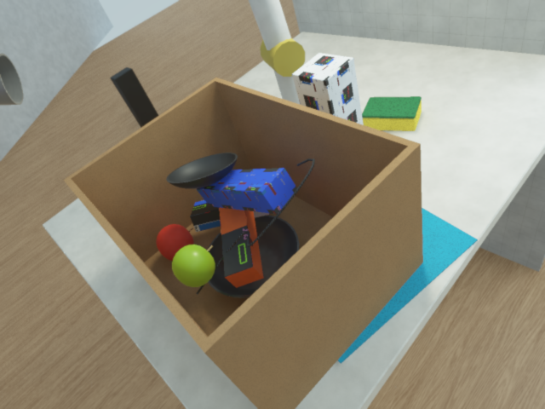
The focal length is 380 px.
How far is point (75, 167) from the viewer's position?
260.8 cm

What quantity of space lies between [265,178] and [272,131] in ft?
0.498

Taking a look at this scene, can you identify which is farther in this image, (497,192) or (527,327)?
(527,327)

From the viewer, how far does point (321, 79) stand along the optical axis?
576 millimetres

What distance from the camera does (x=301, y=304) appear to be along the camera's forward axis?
38.4 centimetres

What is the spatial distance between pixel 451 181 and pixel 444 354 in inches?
28.70

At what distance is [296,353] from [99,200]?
399 mm

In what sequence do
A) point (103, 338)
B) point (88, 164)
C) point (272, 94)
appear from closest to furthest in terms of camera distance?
1. point (88, 164)
2. point (272, 94)
3. point (103, 338)

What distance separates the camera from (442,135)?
73.9cm

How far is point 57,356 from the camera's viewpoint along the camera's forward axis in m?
1.554

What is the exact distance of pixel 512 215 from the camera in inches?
45.88

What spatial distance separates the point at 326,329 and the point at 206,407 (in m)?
0.205

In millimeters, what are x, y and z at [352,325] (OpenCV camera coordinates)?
(102, 152, 486)

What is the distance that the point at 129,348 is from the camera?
148.5cm

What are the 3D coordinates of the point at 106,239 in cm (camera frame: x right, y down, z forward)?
(-34.8, 7.3, 80.9)

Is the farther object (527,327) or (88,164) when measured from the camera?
(527,327)

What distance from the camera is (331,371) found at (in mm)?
494
